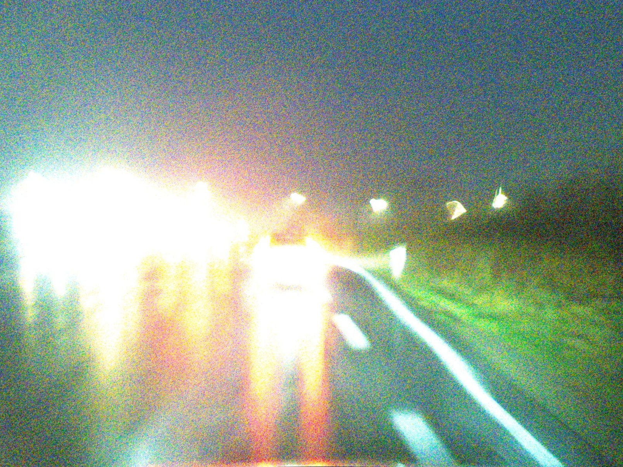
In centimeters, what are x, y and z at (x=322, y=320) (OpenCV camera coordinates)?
(27, 206, 1562)

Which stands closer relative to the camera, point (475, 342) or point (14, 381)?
point (14, 381)

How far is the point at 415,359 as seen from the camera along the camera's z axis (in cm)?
736

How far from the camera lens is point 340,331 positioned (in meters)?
9.42

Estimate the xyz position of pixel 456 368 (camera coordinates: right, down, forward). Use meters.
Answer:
(1.66, 1.48, 7.20)

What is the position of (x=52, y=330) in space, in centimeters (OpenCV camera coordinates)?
(-390, 139, 954)

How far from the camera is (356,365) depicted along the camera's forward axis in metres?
6.96

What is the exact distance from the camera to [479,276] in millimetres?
21451

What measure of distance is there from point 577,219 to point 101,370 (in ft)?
38.2

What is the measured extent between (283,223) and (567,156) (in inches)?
273

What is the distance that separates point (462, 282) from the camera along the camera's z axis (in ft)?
63.5

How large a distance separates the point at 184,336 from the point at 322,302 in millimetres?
7159

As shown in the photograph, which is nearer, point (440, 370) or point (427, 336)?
point (440, 370)

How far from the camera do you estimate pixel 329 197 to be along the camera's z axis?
60195mm

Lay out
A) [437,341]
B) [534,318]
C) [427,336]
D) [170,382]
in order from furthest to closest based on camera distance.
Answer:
[534,318] → [427,336] → [437,341] → [170,382]

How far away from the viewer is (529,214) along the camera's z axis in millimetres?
21327

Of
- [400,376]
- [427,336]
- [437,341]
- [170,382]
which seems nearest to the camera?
[170,382]

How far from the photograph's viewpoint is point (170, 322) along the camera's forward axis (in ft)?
33.7

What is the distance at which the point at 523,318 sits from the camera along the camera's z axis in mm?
11828

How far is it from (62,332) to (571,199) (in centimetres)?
1162

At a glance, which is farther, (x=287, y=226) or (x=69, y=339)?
(x=287, y=226)

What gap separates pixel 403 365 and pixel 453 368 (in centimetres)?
57

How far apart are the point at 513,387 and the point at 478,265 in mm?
17467
